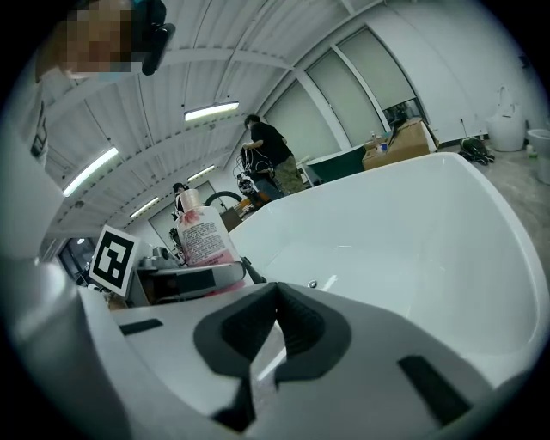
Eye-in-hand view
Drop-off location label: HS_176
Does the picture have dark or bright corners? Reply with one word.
Dark
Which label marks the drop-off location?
HS_176
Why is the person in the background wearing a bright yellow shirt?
The person's shirt is actually black, not bright yellow.
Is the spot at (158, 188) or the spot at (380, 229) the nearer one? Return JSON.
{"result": "spot at (380, 229)"}
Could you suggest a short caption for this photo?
Gripper beside a white tub
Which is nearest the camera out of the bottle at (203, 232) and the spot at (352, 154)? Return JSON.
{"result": "bottle at (203, 232)"}
